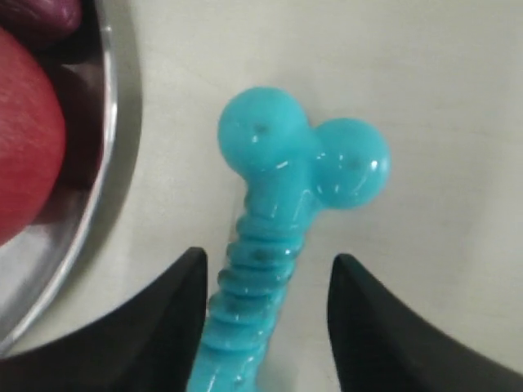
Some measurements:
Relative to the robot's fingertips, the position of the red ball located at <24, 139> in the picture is higher.
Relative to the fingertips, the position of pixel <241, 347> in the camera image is lower.
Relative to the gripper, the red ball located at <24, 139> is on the left.
